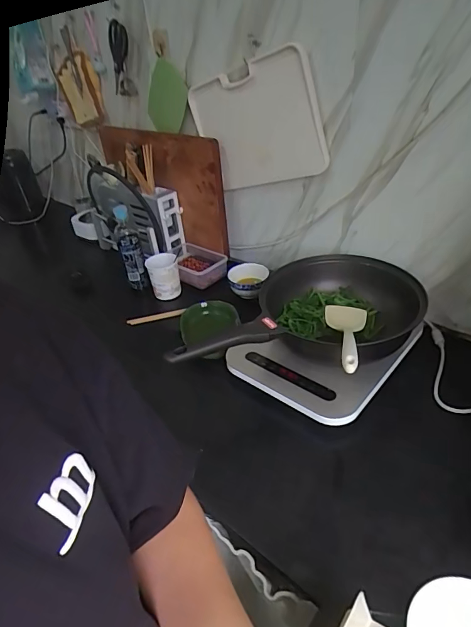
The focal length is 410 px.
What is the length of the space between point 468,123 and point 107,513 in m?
0.784

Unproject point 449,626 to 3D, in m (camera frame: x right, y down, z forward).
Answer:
(0.252, 0.368, 0.487)

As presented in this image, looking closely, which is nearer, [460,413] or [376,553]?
[376,553]

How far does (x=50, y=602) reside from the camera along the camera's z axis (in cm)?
21.1

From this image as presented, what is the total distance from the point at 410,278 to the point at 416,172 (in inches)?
8.11

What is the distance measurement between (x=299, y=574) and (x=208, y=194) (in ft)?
2.762

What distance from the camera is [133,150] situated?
3.631 feet

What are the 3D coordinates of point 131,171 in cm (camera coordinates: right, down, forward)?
(-27.5, -37.7, 109.8)

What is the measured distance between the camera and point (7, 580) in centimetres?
20.0

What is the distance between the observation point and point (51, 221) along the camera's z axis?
1.629 meters

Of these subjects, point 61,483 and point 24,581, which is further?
point 61,483

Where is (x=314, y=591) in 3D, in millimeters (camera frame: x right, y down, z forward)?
(103, 364, 542)

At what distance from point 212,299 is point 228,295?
0.042 m

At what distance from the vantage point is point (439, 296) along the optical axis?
0.874 m

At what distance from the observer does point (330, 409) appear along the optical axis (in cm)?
71.9

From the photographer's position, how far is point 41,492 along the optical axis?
0.225 meters

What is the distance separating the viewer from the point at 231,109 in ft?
3.094

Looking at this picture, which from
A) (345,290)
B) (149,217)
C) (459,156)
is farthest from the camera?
(149,217)

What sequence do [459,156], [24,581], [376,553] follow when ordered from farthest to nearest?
[459,156] > [376,553] > [24,581]

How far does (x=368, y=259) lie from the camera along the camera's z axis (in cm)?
90.8

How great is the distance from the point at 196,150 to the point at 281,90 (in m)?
0.251

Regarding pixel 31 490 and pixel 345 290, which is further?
pixel 345 290

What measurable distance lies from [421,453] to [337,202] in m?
0.539
